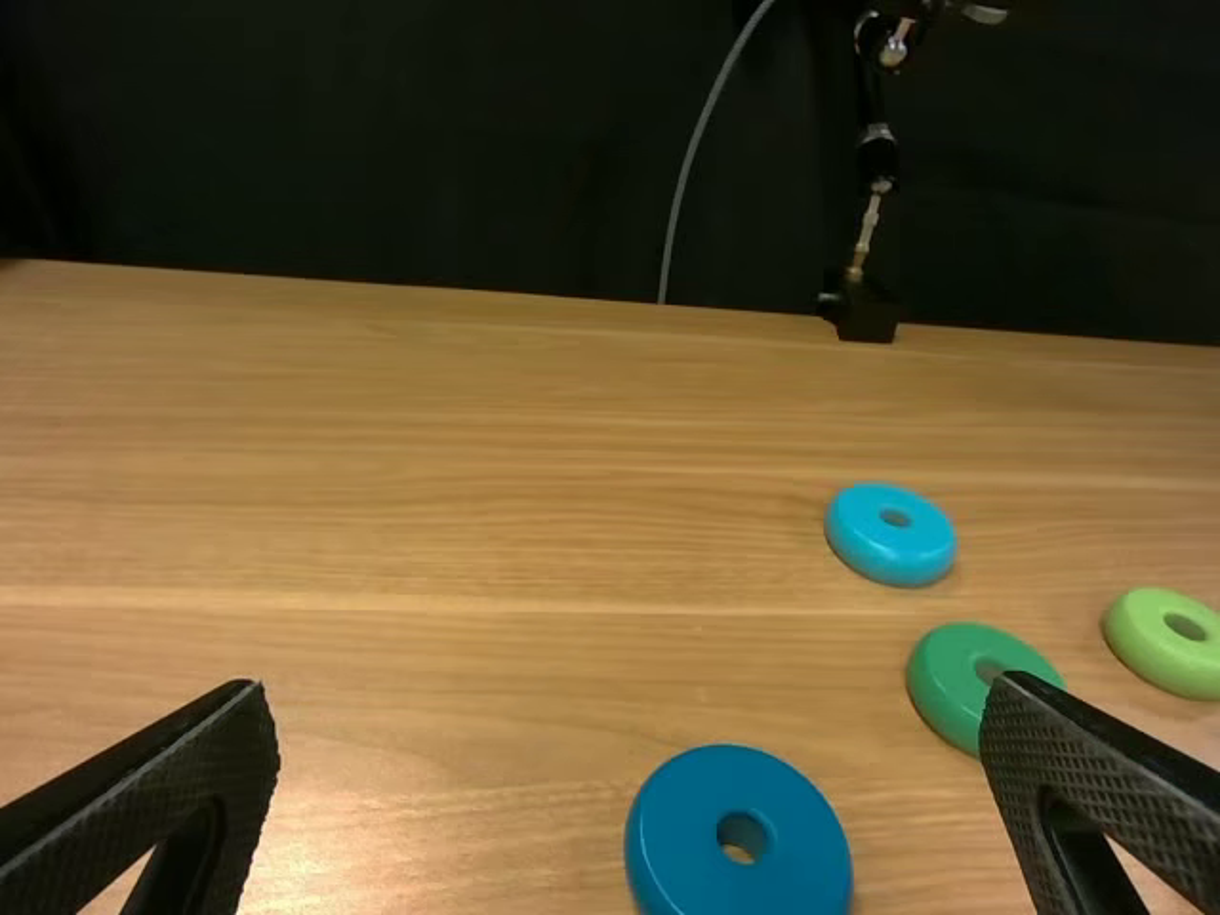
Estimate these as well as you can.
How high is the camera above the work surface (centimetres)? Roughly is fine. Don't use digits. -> Twenty-two centimetres.
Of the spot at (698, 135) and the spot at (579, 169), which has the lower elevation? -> The spot at (579, 169).
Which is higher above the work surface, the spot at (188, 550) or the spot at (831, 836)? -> The spot at (831, 836).
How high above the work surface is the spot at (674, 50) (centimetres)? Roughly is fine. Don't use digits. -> Eighteen centimetres.
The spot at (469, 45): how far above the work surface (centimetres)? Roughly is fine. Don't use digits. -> Seventeen centimetres.
